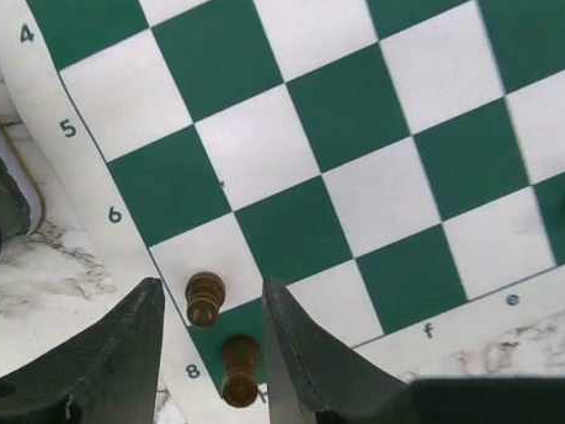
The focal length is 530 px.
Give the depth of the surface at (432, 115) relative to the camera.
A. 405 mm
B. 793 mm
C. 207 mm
C. 207 mm

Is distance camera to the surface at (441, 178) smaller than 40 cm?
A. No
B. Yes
B. Yes

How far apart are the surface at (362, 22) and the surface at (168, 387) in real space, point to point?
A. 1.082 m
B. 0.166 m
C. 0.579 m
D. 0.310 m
B. 0.166 m

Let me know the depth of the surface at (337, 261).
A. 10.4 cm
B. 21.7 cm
B. 21.7 cm

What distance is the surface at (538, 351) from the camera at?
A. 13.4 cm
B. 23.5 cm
B. 23.5 cm

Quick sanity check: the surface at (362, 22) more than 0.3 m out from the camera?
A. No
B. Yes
A. No

